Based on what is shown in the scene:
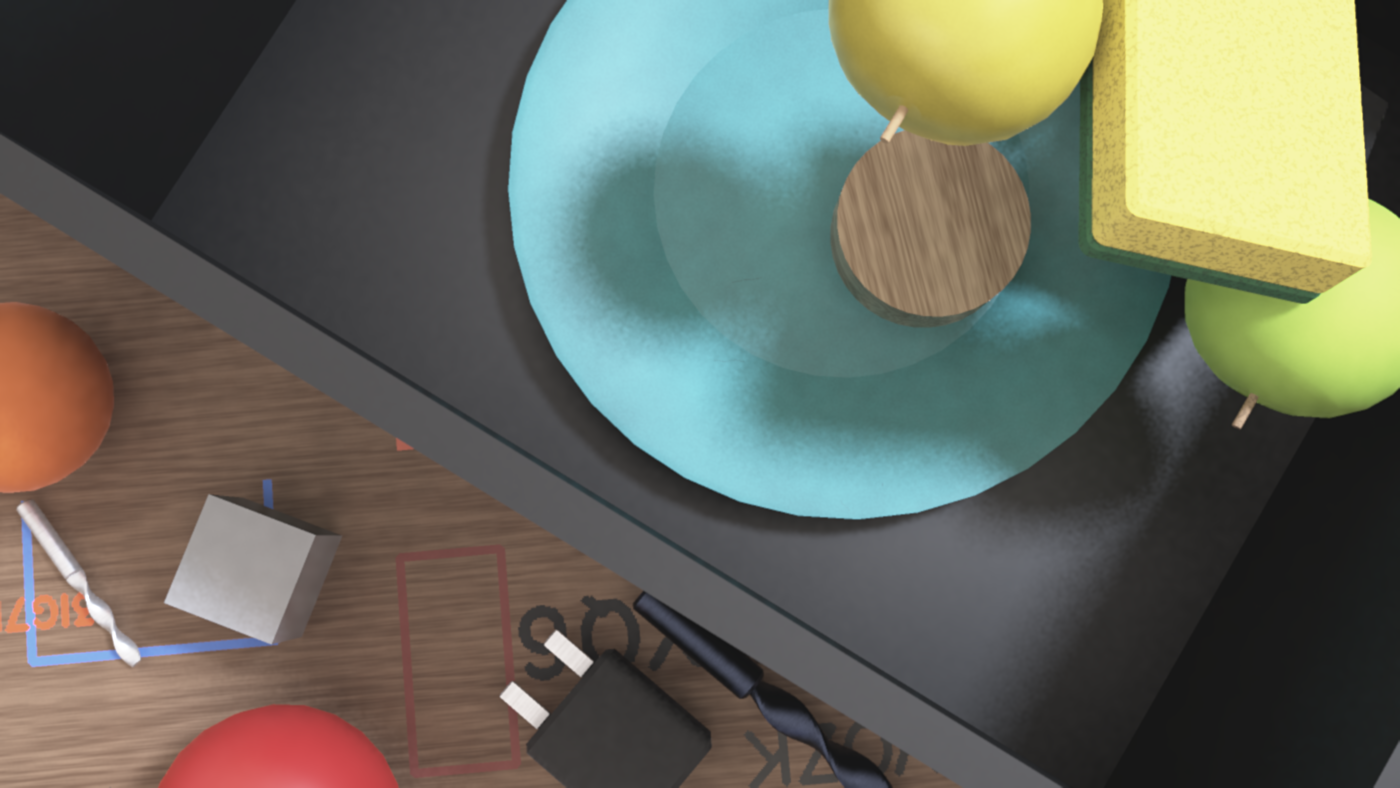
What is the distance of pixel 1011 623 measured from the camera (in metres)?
0.51

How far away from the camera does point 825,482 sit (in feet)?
1.62

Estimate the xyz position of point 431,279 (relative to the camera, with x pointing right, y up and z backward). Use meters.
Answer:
(-0.092, 0.039, -0.517)

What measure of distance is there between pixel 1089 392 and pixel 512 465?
9.06 inches

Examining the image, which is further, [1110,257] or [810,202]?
[810,202]

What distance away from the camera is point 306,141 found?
52.2cm

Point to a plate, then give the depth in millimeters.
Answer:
(744, 291), 513 millimeters

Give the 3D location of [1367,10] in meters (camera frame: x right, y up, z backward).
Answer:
(0.227, 0.131, -0.512)

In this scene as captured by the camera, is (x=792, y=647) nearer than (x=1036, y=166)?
Yes

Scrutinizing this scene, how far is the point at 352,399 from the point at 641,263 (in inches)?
7.15

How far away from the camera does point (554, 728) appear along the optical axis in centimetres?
48.2

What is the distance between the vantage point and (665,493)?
0.51m

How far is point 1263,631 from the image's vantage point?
0.45 m

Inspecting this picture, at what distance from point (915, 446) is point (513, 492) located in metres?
0.19

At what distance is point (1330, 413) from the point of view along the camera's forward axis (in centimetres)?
40.7

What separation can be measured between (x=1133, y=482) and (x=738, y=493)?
13.6 cm

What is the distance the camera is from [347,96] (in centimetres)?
52.4
